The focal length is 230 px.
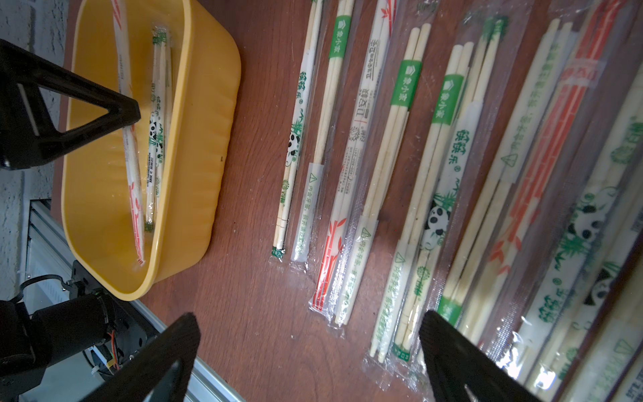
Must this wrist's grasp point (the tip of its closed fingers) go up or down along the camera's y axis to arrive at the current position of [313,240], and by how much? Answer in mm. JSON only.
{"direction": "up", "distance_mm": 20}

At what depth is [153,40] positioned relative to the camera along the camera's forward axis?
23.6cm

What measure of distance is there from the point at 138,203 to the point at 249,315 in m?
0.17

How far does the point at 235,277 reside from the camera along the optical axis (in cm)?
21.5

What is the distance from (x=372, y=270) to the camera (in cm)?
16.2

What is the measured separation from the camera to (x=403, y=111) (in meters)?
0.14

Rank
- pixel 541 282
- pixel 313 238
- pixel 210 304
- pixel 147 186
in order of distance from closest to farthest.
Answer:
pixel 541 282, pixel 313 238, pixel 210 304, pixel 147 186

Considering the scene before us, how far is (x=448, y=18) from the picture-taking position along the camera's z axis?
0.13m

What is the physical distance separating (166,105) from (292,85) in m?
0.14

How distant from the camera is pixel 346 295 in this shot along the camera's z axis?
0.537ft

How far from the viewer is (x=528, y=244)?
121 millimetres

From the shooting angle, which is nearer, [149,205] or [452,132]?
[452,132]

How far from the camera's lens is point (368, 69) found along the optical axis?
0.15 metres

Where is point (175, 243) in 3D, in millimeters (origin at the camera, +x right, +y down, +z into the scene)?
(-110, 33, 180)

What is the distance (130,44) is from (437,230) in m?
0.32

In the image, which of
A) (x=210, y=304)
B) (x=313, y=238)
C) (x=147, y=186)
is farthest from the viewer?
(x=147, y=186)

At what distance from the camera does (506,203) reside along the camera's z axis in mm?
124

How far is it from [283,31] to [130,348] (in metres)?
0.37

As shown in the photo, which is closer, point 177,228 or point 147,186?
point 177,228

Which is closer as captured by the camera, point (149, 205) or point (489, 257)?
point (489, 257)

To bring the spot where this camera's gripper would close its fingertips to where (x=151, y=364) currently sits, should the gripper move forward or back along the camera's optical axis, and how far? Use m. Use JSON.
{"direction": "back", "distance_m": 0.030}

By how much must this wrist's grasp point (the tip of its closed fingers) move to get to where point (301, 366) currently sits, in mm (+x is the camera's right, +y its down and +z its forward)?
(-10, 80, 92)

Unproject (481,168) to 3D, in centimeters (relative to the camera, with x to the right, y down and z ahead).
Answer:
(9.7, -1.7, 13.0)

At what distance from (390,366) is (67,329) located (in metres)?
0.35

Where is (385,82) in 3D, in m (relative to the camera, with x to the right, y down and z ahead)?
(0.048, -0.072, 0.149)

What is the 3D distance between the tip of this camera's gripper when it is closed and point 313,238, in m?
0.09

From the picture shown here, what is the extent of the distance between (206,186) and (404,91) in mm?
167
